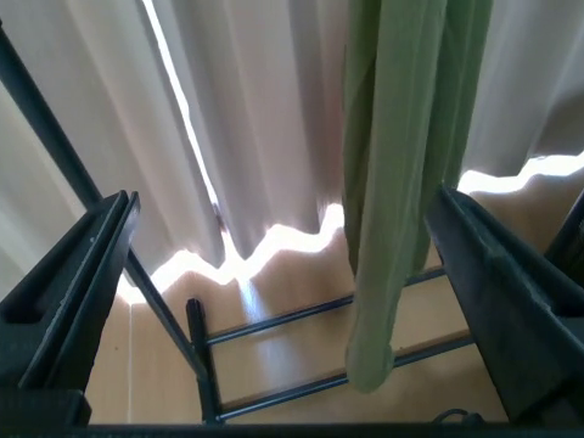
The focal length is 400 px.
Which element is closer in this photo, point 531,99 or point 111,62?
point 111,62

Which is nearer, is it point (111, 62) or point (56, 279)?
point (56, 279)

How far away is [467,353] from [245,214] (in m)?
0.501

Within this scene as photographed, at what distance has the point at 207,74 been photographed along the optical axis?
1.882 feet

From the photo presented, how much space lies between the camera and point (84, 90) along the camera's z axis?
1.768 ft

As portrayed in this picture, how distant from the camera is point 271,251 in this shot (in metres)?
0.931

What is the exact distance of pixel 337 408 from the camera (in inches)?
28.60

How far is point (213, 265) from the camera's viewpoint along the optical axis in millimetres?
882

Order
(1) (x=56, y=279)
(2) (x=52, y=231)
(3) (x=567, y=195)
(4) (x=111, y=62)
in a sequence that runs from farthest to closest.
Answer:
(3) (x=567, y=195)
(2) (x=52, y=231)
(4) (x=111, y=62)
(1) (x=56, y=279)

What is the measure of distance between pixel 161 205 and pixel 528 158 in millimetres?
790

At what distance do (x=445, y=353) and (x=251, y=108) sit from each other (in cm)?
57.7

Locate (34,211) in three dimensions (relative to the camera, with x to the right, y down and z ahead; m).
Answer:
(-0.450, -0.014, 0.650)

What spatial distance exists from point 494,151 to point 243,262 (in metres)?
0.588

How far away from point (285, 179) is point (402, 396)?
453 mm

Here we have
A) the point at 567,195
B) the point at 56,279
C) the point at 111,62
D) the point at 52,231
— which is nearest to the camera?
the point at 56,279

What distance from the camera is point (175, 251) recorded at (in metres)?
0.833

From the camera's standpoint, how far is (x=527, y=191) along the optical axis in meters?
0.987

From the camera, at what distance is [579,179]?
3.319ft

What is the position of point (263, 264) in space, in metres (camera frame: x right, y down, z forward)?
(-0.068, 0.105, 0.921)

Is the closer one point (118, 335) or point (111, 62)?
point (111, 62)

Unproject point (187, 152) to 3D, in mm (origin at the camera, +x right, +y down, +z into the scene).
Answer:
(-177, -113, 658)

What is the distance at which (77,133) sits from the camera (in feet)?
1.929

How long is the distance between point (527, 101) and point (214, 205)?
630 millimetres
